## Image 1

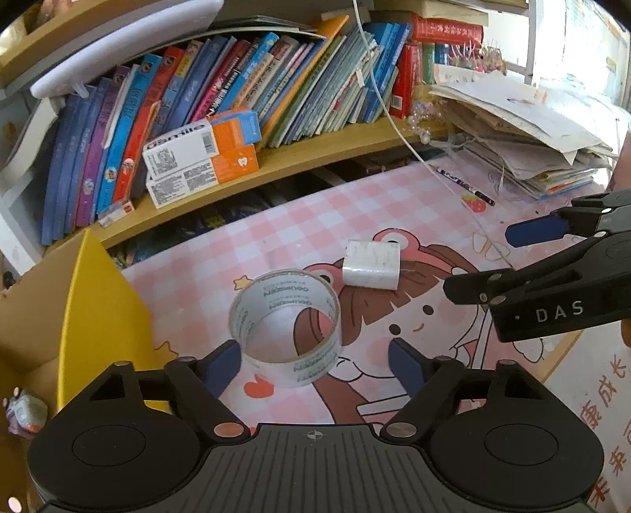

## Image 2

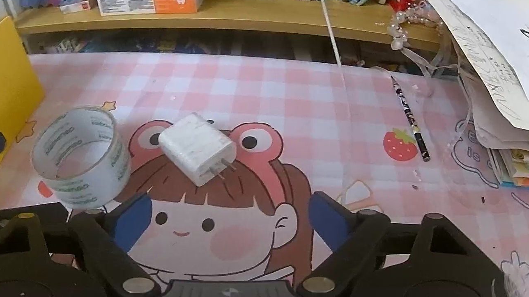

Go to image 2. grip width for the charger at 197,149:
5.6 centimeters
